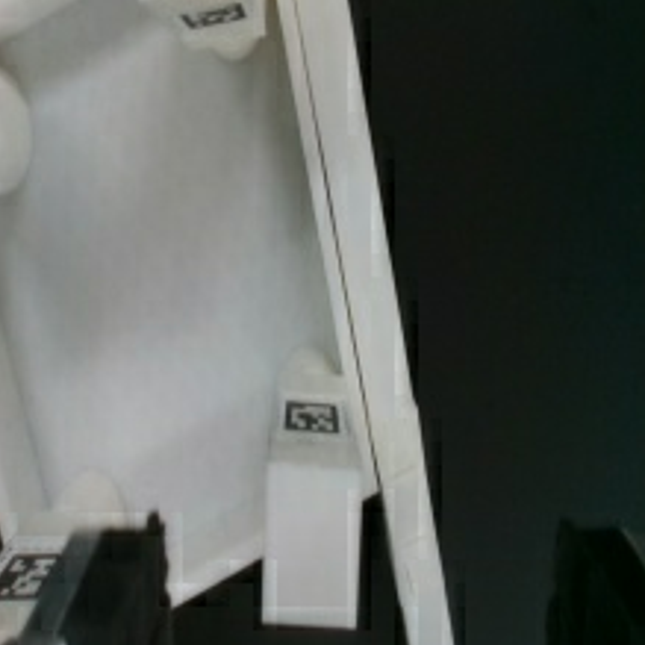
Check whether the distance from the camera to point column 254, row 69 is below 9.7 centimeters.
No
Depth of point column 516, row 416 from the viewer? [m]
0.241 meters
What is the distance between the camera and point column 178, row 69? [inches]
8.5 inches
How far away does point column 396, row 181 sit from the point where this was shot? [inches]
8.9 inches
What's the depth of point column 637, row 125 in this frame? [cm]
22.7 centimeters
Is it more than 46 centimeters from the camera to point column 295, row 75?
No
